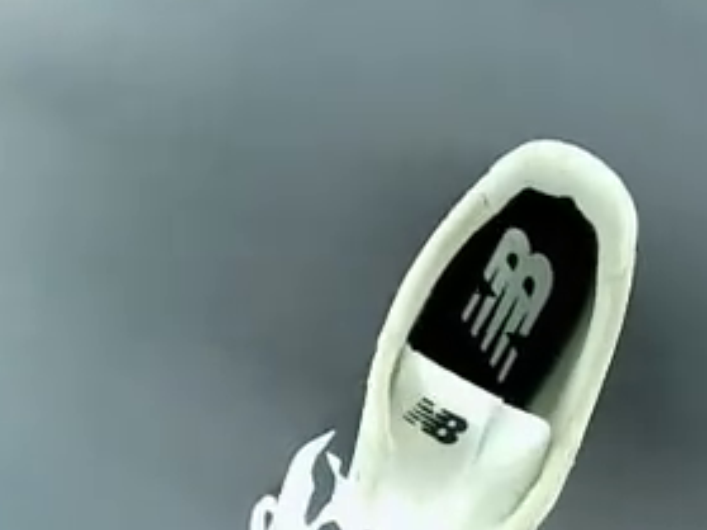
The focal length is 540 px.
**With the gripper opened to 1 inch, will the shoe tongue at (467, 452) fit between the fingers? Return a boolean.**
false

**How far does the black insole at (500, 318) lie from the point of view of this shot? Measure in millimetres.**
The depth is 218 millimetres.

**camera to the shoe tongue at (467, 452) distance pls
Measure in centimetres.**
15.9 centimetres.

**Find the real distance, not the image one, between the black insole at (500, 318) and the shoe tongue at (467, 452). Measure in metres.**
Roughly 0.078 metres.

